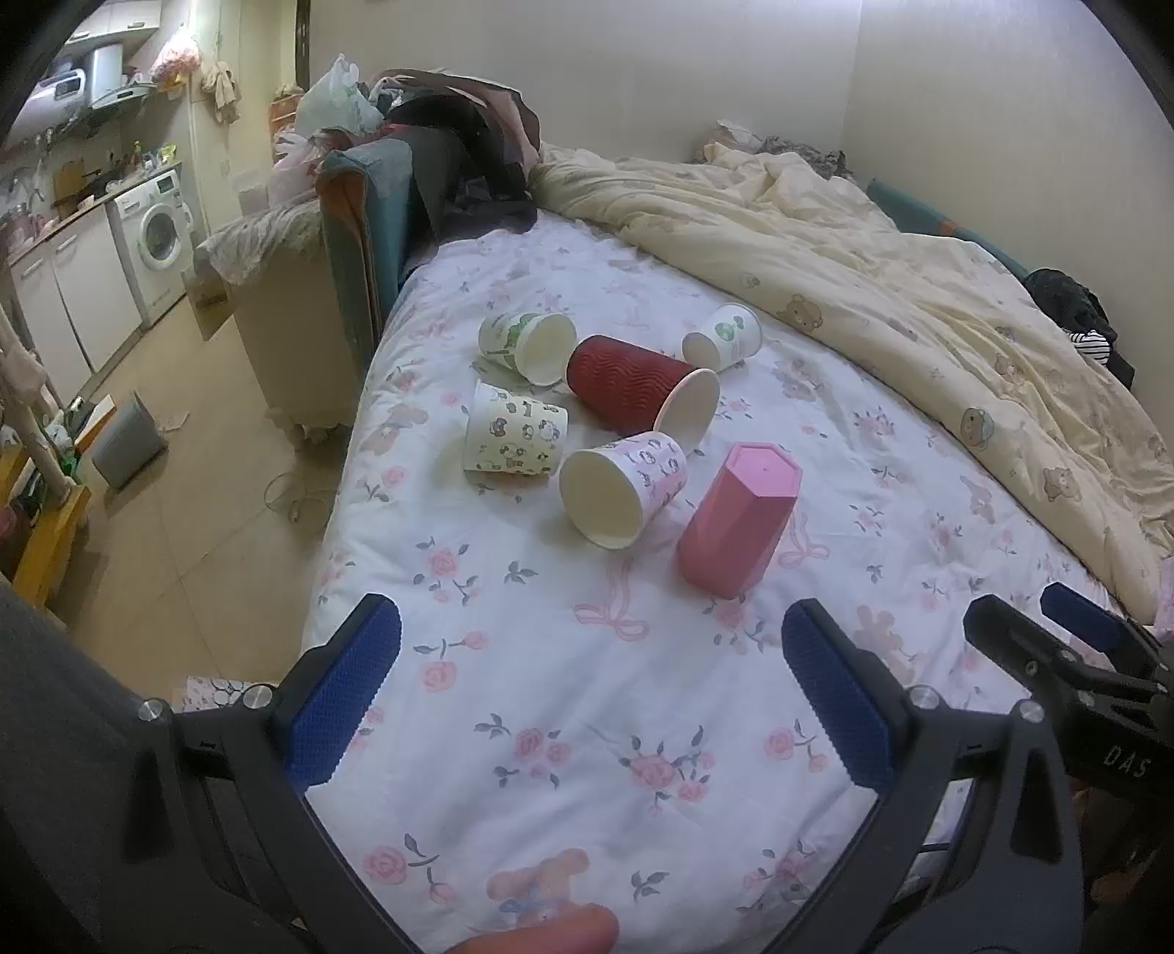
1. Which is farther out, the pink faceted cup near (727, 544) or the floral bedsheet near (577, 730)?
The pink faceted cup.
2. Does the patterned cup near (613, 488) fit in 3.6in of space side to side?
Yes.
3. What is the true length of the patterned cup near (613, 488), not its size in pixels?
3.5in.
